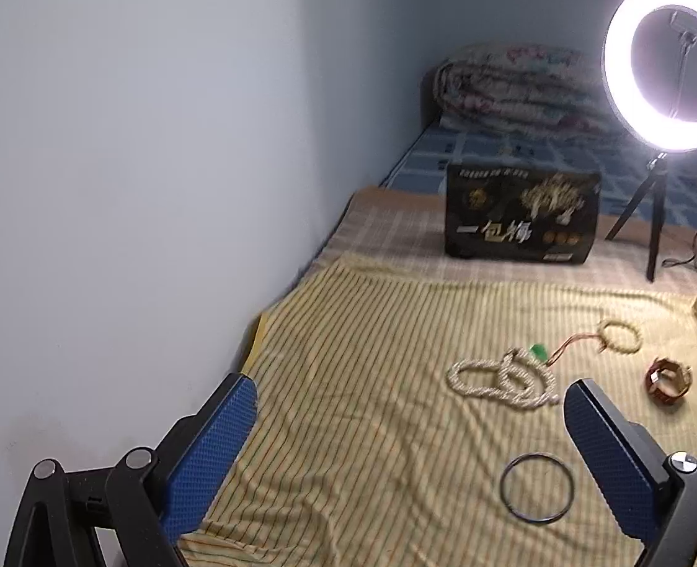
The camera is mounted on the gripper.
### i need the depth for the spot at [275, 497]
Answer in inches. Round it.
About 12 inches.

### Length of the straight line joining the spot at [275, 497] and the spot at [600, 494]? Answer in inches. Round it.
About 11 inches.

### In this picture, how far from the camera is the spot at [367, 163]? Answer in inches. Round it.
About 31 inches.

### Find the depth of the spot at [600, 494]. Answer in inches. Round it.
About 10 inches.

